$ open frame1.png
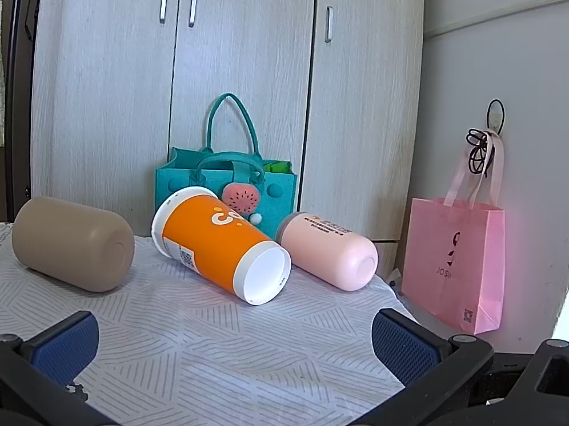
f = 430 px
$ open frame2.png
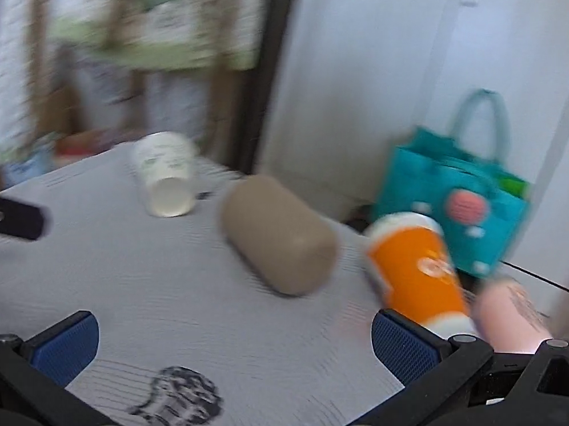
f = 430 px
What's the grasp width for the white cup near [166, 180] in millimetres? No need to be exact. 66 millimetres
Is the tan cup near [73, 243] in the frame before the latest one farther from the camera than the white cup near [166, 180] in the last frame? No
